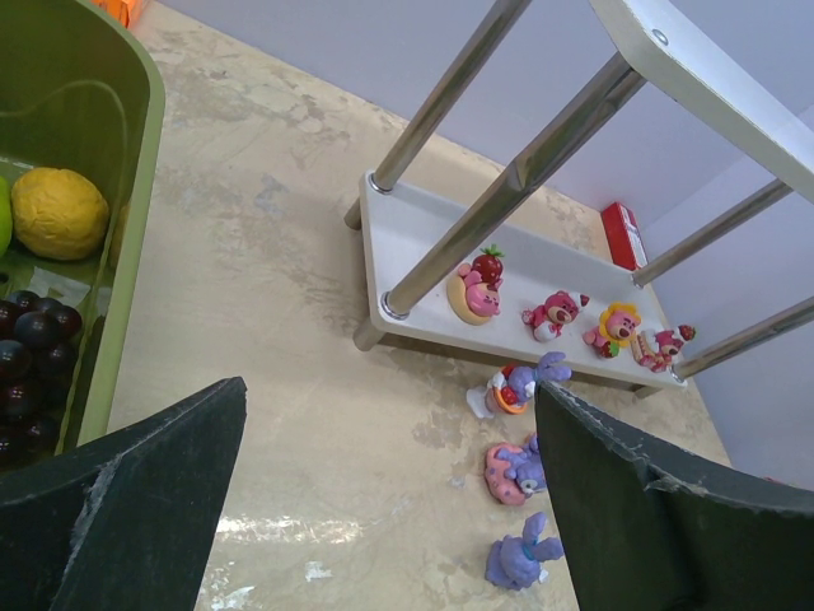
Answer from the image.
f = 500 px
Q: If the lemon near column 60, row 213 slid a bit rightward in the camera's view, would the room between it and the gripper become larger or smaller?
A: smaller
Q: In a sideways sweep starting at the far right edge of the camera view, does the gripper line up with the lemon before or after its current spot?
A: after
